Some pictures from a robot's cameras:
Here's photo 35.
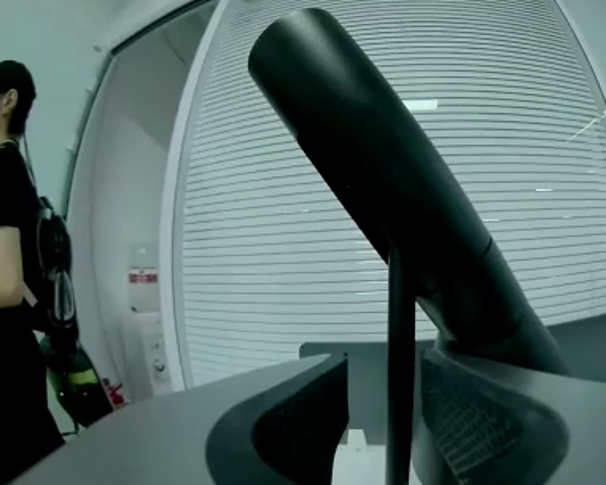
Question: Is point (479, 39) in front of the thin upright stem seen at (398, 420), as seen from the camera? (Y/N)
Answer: N

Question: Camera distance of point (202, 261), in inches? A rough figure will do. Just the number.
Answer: 24

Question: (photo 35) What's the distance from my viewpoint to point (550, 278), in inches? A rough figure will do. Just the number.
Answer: 13

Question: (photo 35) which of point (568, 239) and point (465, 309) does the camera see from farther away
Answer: point (568, 239)

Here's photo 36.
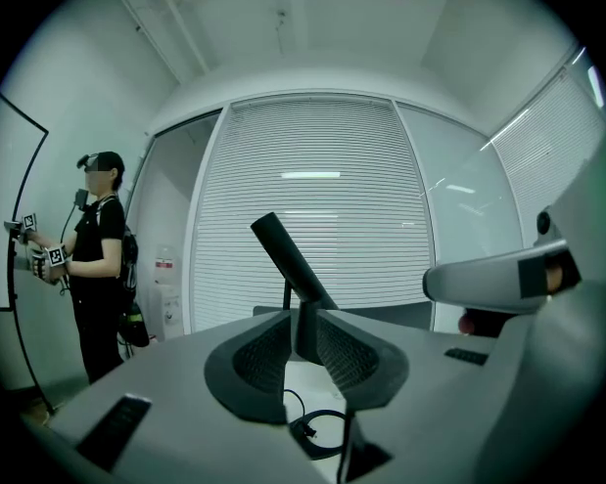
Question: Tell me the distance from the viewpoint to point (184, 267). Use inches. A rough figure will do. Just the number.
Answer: 24

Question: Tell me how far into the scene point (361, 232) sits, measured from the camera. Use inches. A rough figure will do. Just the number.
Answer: 25

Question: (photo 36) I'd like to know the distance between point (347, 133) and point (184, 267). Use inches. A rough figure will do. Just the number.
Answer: 44

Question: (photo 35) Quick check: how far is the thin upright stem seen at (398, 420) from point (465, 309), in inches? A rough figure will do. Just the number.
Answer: 2

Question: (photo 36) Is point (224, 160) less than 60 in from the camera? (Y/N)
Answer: Y

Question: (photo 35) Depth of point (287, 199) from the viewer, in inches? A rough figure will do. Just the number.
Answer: 22

